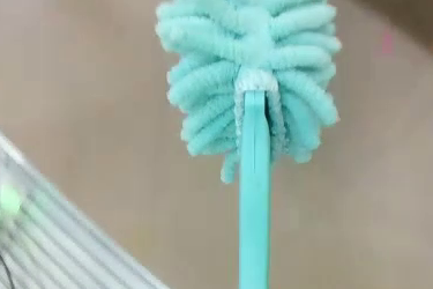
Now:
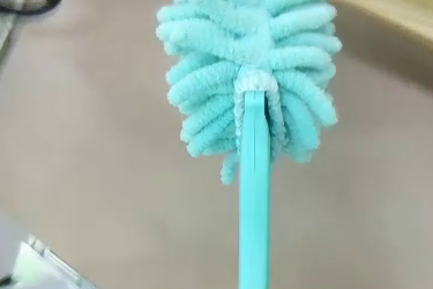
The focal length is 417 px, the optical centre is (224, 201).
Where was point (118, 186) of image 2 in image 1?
[49, 56]
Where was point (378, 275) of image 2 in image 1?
hidden
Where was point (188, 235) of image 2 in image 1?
[102, 101]
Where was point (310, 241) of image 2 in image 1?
hidden
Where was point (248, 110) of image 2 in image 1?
moved
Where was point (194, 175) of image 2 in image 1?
[117, 48]
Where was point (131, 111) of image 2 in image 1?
out of view
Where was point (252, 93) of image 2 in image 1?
moved
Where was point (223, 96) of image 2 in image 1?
moved
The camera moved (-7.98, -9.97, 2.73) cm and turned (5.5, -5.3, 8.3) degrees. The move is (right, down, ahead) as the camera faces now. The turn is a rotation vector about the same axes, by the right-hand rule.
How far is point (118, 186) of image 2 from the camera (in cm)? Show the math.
Same point in image 1: (49, 56)
Lens distortion: too large to triangulate
Estimated depth ≈ 55.0 cm
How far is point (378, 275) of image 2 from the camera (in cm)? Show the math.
Same point in image 1: hidden, so can't triangulate
Estimated depth ≈ 43.8 cm
